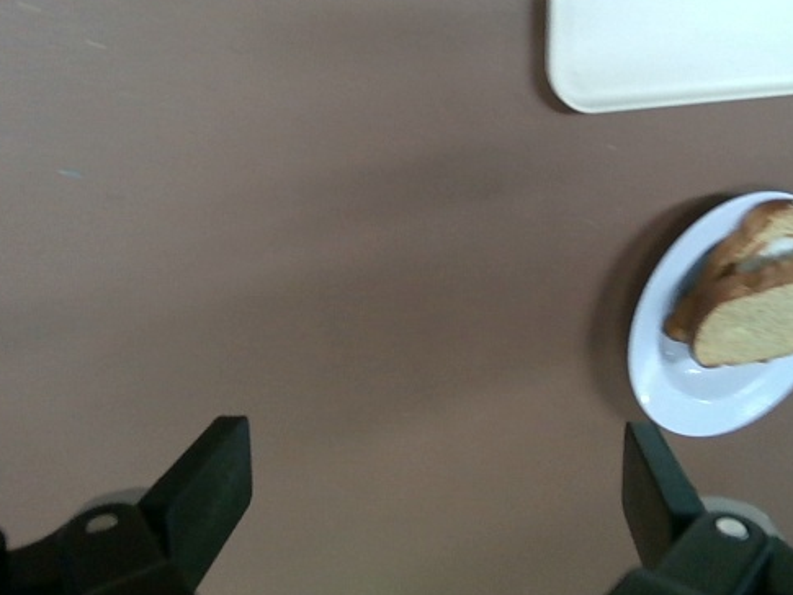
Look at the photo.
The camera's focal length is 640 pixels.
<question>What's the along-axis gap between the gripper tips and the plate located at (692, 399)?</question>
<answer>Close to 0.368m.</answer>
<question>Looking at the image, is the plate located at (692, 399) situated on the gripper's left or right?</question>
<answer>Going by the photo, right.</answer>
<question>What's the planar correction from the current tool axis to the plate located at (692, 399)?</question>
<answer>Shift 0.194m to the right and 0.126m down.</answer>
